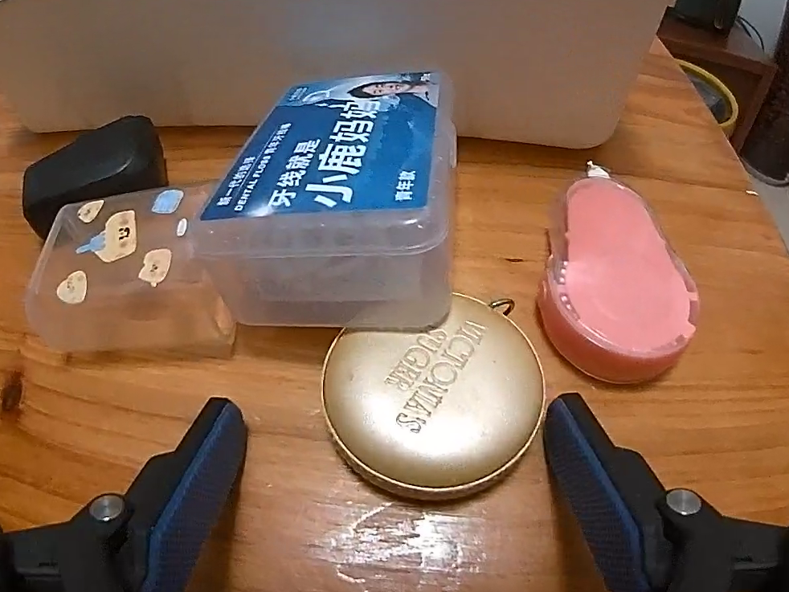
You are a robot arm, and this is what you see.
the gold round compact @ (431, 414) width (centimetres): 5.0
